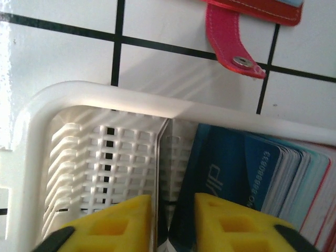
### Please report the distance between the lens and the white tray at pixel (x=105, y=97). Tell me briefly.
Roughly 75 mm from the viewpoint.

### Please report the distance between the lens and the blue card at pixel (x=220, y=168). Tell me briefly.
Roughly 107 mm from the viewpoint.

### Please report the distance between the lens and the surface at (x=141, y=76). Tell me briefly.
Roughly 117 mm from the viewpoint.

### Please report the distance between the lens and the surface at (x=161, y=109). Tell me briefly.
Roughly 82 mm from the viewpoint.

### Please report the distance between the lens and the credit cards at pixel (x=294, y=184). Tell me briefly.
Roughly 92 mm from the viewpoint.

